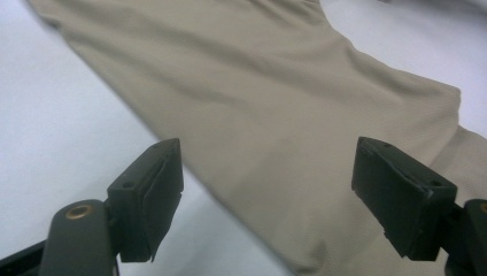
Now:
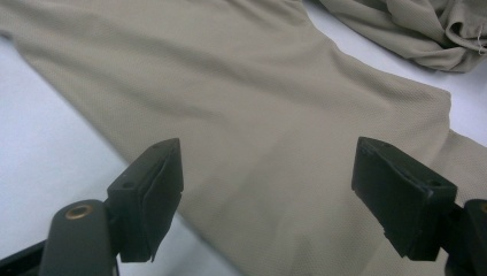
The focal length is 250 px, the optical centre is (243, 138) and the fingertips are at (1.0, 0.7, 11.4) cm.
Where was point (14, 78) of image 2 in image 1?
[61, 61]
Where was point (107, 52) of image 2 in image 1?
[142, 41]
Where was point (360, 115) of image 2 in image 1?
[372, 108]
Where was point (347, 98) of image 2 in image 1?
[360, 92]
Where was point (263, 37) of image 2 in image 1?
[283, 34]
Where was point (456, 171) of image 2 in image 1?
[464, 164]
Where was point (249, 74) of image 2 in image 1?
[270, 67]
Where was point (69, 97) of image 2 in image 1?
[108, 79]
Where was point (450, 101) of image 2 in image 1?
[460, 98]
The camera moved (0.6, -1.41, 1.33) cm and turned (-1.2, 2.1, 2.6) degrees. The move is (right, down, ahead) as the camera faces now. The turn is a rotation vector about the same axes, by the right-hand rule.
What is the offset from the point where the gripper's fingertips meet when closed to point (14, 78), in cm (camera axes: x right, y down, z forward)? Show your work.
Same point in image 1: (61, 61)
Lens distortion: small
Corrected for the turn = (61, 61) rotated by (1.2, -2.1, -2.6) degrees = (42, 62)
Disparity in x = 42 - 14 = 28 px
Pixels from centre = 42 - 243 = -201 px
Depth = (focal length · move right - pixels from centre · move ahead) / disparity = (250 · 0.6 - (-201) · 1.33) / 28 = (150 - (-267.33)) / 28 = 417.33 / 28 = 14.9 cm
Right of the camera ≈ -13.8 cm
Down from the camera ≈ -3.6 cm
Offset = (right, down, depth) - fingertips = (-13.8, -3.6, 14.9) - (1.0, 0.7, 11.4) = (-14.8, -4.3, 3.5) cm
If I closed now, would that point be between the fingertips? no
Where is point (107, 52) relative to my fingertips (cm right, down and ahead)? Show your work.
Same point in image 1: (142, 41)
Lens distortion: small
Corrected for the turn = (142, 41) rotated by (1.2, -2.1, -2.6) degrees = (126, 38)
Disparity in x = 126 - 107 = 19 px
Pixels from centre = 126 - 243 = -117 px
Depth = (focal length · move right - pixels from centre · move ahead) / disparity = (250 · 0.6 - (-117) · 1.33) / 19 = (150 - (-155.61)) / 19 = 305.61 / 19 = 16.1 cm
Right of the camera ≈ -8.9 cm
Down from the camera ≈ -5.6 cm
Offset = (right, down, depth) - fingertips = (-8.9, -5.6, 16.1) - (1.0, 0.7, 11.4) = (-9.9, -6.3, 4.7) cm
If I closed now, would that point be between the fingertips? no
